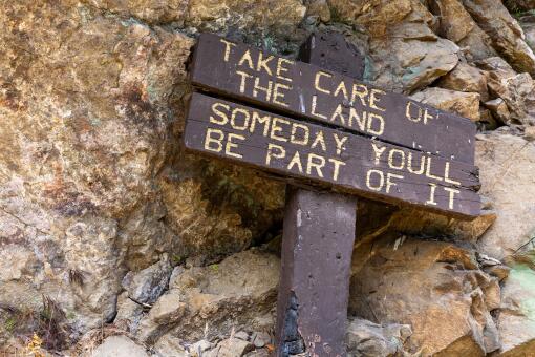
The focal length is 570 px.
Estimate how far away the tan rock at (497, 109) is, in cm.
503.9
